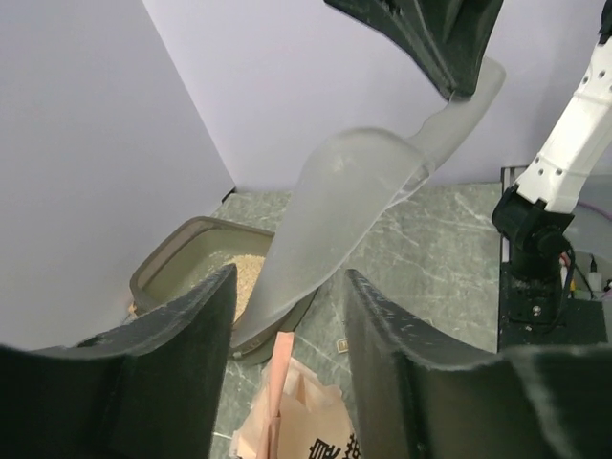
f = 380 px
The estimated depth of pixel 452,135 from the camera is 19.3 cm.
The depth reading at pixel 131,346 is 7.1 cm.
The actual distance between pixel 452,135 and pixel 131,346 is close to 17.9 cm.
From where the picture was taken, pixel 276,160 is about 99.4 cm away.
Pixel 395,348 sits 7.2 cm from the camera.
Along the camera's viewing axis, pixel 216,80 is 89.1 cm out.
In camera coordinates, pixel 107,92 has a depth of 76.1 cm.
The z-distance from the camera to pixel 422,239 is 71.2 cm.
